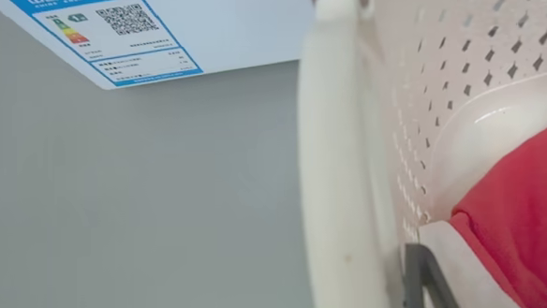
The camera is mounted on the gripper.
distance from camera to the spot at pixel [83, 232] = 26.2 centimetres
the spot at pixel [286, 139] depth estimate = 24.1 centimetres
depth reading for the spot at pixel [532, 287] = 15.2 centimetres
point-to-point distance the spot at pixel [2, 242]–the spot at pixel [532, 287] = 26.1 centimetres
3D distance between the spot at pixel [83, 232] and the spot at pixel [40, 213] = 2.6 centimetres
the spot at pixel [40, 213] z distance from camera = 27.0 centimetres
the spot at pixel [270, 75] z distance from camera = 25.2 centimetres
